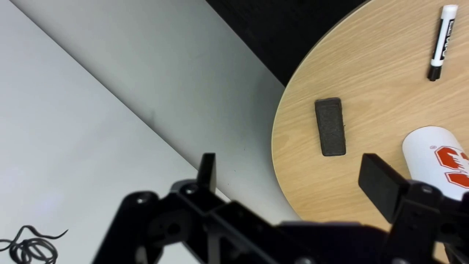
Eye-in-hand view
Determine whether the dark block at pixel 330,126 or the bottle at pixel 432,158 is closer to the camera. bottle
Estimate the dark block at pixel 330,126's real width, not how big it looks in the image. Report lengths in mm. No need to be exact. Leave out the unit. 51
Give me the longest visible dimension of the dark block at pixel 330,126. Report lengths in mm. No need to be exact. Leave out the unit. 128
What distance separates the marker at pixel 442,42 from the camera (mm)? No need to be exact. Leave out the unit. 428
